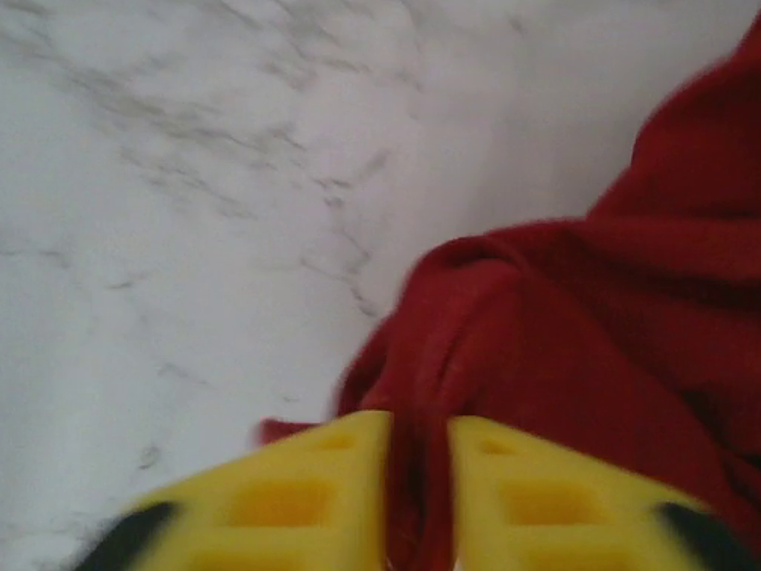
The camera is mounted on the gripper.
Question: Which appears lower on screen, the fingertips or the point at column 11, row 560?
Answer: The point at column 11, row 560 is lower in the photo.

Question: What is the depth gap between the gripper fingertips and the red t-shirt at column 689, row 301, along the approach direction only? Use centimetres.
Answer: Along the gripper's pointing direction, the red t-shirt at column 689, row 301 lies ahead of the fingertips by 5 centimetres.

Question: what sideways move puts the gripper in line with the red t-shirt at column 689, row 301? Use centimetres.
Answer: The horizontal offset in the image from the tool tip to the red t-shirt at column 689, row 301 is 7 centimetres right.

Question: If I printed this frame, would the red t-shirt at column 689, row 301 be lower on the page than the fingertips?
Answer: No.

